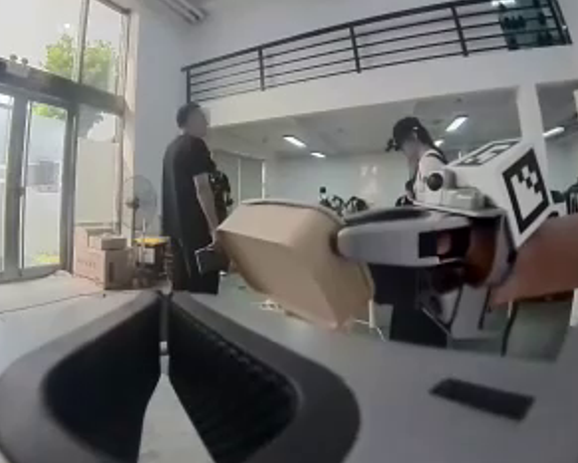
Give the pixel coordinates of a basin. I can't tell, because I don't see any basin.
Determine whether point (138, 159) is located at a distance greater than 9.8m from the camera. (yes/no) No.
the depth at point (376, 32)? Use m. 3.9m.
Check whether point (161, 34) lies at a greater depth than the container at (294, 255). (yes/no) Yes.
